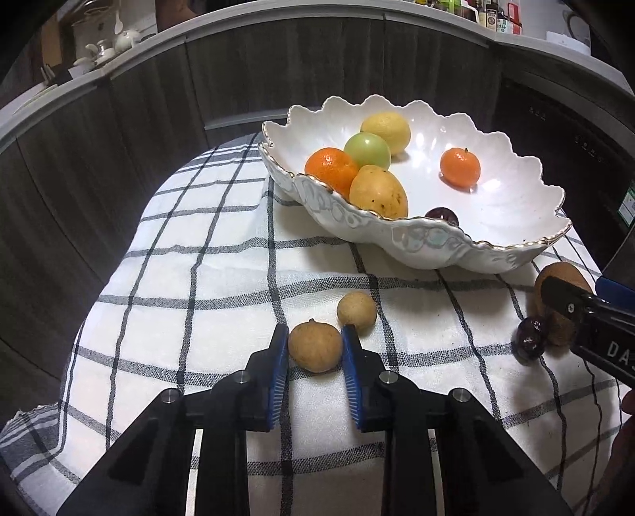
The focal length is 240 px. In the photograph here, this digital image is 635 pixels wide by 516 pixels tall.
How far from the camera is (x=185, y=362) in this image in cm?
12.5

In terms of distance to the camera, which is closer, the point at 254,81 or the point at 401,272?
the point at 401,272

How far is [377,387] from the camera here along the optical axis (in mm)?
73

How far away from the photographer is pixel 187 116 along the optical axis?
0.63 m

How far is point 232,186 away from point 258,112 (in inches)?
22.85

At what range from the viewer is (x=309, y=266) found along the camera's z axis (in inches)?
6.65

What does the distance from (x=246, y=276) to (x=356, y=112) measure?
248 millimetres

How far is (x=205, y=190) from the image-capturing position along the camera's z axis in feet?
0.81

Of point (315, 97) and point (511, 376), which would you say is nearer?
point (511, 376)

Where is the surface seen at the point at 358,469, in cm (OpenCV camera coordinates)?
(2.1, 9.6, 8.7)

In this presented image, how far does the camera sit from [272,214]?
205 millimetres

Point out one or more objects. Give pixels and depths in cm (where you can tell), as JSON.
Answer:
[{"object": "green fruit", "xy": [367, 150], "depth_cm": 19.9}, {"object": "dark plum", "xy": [531, 340]}, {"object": "checked cloth", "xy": [222, 278], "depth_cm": 16.5}, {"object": "lemon", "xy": [386, 126], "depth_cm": 22.1}, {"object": "small tan longan", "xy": [314, 346], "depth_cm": 10.7}, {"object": "mango", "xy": [378, 193], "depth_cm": 13.3}]

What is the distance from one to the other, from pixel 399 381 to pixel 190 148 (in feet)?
3.09

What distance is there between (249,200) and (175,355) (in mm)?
159

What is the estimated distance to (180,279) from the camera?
0.546ft

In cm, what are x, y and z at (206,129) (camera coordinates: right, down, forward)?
(-36.9, -48.1, 67.2)

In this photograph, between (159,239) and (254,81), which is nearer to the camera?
(159,239)

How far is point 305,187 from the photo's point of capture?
120 millimetres
